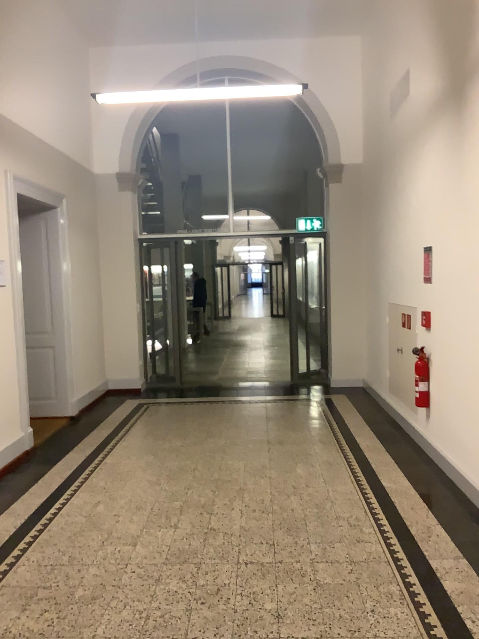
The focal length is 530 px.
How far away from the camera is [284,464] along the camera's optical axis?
430 centimetres

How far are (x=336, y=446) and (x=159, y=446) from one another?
5.18 feet

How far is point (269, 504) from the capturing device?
3551 millimetres

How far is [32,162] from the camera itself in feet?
16.0

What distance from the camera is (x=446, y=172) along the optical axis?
3971 millimetres

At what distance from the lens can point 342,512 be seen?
341 cm

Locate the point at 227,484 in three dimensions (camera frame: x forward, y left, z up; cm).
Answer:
(391, 8, -126)

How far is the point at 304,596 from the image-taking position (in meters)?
2.54

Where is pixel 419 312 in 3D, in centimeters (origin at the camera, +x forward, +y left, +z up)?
(458, -155, 0)

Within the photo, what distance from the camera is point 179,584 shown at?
2670 mm

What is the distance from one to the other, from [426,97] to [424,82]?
0.41 ft

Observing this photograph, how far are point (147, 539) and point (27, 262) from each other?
9.68 ft

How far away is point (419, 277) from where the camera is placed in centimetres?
455

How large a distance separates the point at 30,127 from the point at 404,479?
170 inches

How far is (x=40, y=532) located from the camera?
3.24m

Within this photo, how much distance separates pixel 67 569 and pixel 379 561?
1.65m

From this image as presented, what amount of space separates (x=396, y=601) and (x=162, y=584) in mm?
1136

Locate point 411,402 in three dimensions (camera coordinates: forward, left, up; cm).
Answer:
(478, -156, -80)
